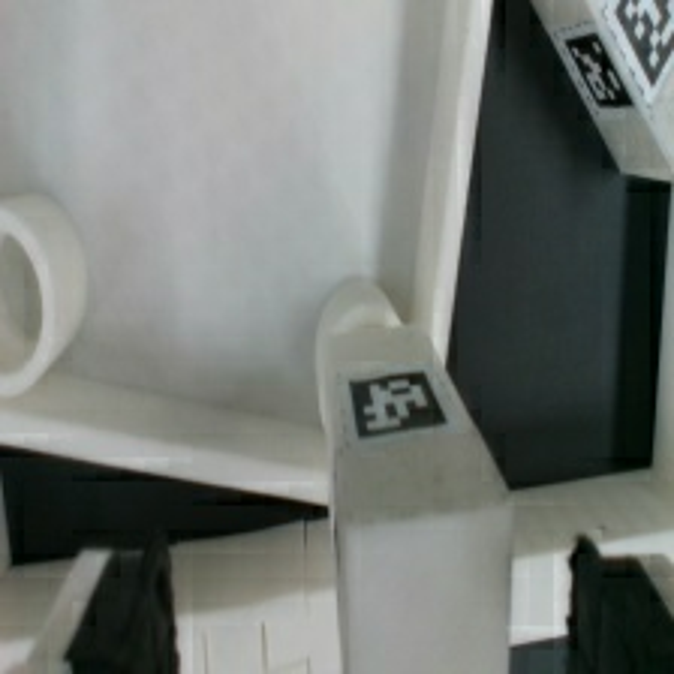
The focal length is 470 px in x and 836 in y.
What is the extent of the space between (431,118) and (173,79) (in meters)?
0.091

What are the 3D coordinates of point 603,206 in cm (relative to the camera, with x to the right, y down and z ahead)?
(10.2, -2.8, 18.6)

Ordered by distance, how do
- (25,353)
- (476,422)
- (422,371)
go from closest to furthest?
(422,371), (25,353), (476,422)

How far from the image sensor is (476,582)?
0.280ft

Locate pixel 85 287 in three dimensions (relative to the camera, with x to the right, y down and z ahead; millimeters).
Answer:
(-90, -9, 168)

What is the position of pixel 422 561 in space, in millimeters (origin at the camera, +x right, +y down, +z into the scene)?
(14, 23, 84)

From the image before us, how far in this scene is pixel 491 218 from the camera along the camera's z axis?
18.2 centimetres

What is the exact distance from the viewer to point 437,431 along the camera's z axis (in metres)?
0.099

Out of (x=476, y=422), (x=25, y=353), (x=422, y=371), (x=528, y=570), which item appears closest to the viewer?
(x=422, y=371)

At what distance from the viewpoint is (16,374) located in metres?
0.146

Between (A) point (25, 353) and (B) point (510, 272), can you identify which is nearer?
(A) point (25, 353)

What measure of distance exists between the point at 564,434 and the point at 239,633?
13.7 cm

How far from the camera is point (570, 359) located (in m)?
0.194

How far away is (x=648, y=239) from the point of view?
0.624 ft

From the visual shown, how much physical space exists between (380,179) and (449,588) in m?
0.107

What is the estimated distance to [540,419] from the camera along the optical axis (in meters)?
0.197

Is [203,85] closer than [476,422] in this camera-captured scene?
Yes

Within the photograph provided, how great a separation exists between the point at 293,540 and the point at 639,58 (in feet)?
0.492

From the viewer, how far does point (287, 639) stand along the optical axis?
0.163 m

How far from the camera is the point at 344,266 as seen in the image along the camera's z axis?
0.584 feet

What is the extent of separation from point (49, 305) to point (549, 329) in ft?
0.582

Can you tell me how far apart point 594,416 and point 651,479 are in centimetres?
2.7

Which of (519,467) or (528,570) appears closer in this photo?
(528,570)
